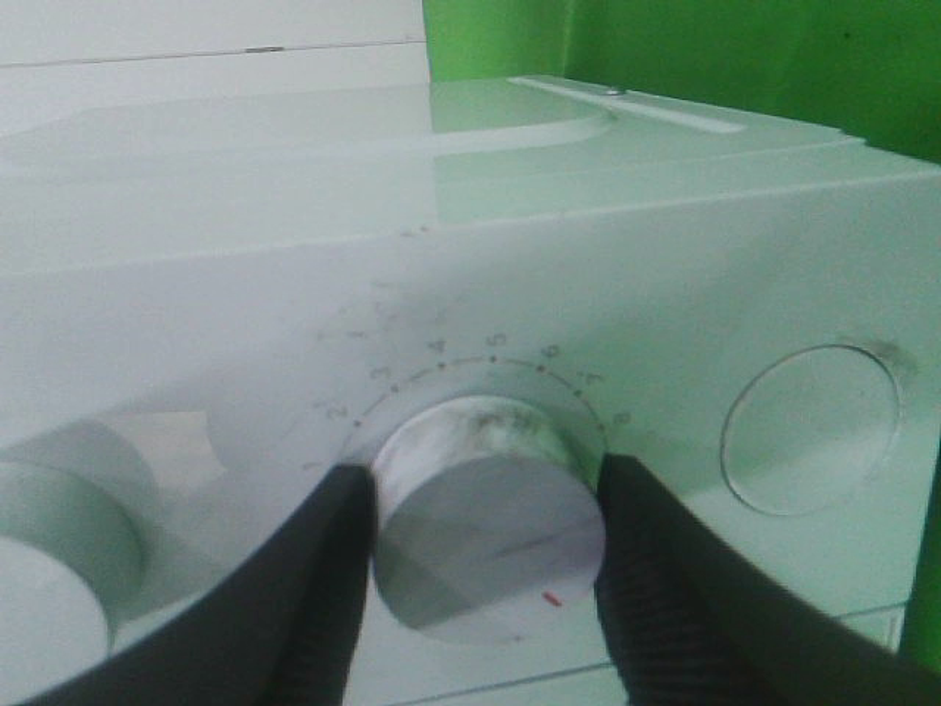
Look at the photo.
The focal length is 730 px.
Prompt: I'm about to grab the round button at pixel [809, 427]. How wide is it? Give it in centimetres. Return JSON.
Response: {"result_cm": 3.5}

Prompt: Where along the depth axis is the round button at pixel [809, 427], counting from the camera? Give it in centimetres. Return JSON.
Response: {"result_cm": 13.5}

